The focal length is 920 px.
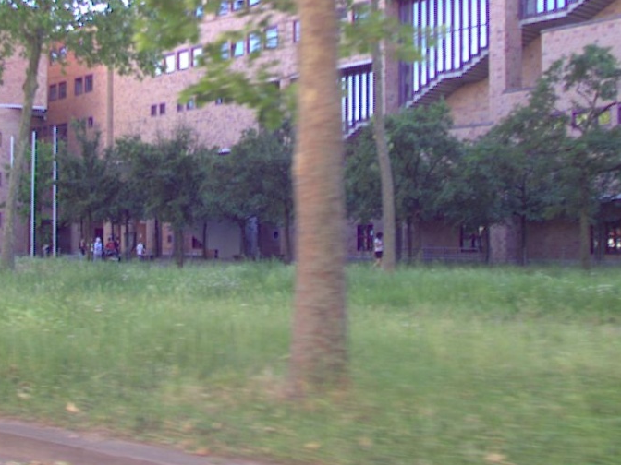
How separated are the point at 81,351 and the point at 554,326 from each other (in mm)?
8138

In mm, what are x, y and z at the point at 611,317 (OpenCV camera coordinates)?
(4467, 1238, 14438)

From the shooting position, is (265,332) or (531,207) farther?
(531,207)

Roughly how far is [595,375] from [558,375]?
0.29m

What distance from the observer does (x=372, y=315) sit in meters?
15.2

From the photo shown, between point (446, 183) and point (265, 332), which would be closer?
point (265, 332)

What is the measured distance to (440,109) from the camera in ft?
108

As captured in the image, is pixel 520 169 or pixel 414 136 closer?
pixel 520 169

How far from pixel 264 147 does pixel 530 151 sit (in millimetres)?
9384

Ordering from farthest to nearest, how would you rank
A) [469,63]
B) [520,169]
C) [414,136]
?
1. [469,63]
2. [414,136]
3. [520,169]

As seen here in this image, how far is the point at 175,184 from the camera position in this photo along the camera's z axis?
3913 cm

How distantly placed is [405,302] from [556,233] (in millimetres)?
38247

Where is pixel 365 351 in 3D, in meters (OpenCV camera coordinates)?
(0.37, 0.81, 6.58)

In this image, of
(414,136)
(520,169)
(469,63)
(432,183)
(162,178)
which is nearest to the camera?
(520,169)

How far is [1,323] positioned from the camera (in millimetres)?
9593

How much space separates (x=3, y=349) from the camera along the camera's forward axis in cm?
764

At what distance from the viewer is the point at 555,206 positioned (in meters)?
35.3

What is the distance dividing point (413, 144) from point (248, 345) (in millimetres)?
22684

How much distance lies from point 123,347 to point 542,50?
44.6 metres

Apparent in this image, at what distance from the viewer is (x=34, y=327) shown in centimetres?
932

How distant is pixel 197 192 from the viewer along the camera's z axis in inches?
1548

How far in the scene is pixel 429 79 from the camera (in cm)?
5616

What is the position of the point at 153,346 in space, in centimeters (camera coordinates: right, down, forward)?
(-146, 103, 848)
